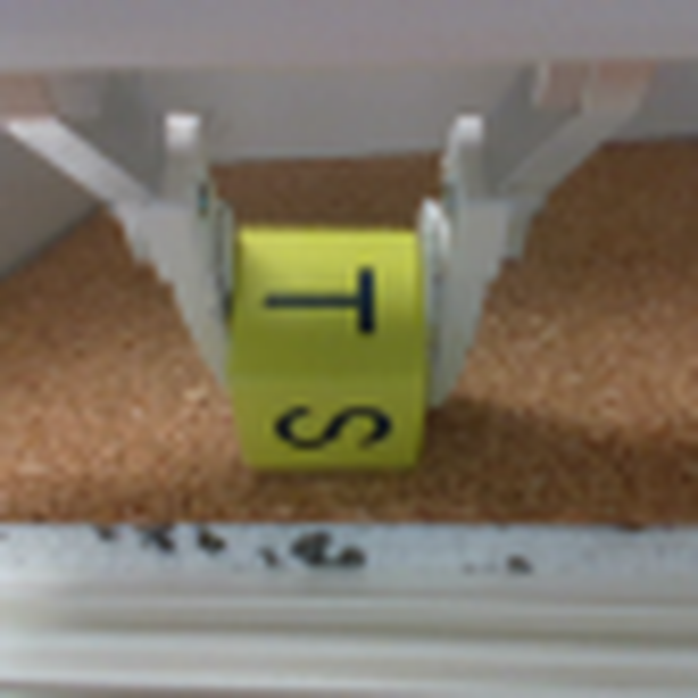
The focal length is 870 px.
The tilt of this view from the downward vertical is 65 deg.
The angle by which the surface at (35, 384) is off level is 0 deg.
